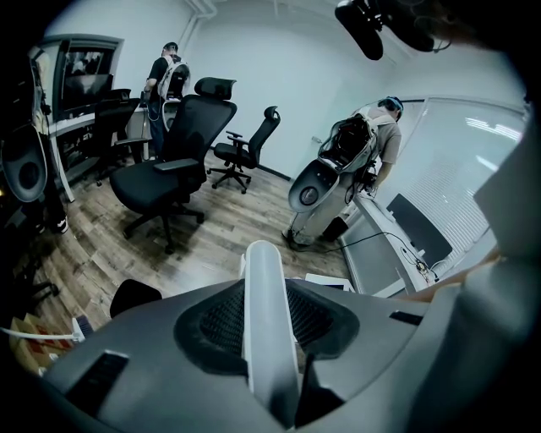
- Distance (pixel x=335, y=187, the handle at x=265, y=312): 973 millimeters
- the handle at x=265, y=312 z distance from camera: 74 millimeters
- depth reading for pixel x=247, y=142: 1250 millimeters
- distance from pixel x=295, y=260 to pixel x=308, y=194: 652 millimeters
- distance between pixel x=183, y=245 and pixel x=232, y=126: 2325 millimeters
- estimated depth of pixel x=232, y=126: 2101 millimeters
- nearer the camera, pixel x=306, y=150 or pixel x=308, y=194: Pixel x=308, y=194
- deeper object, pixel x=295, y=260 vs pixel x=183, y=245: Pixel x=295, y=260
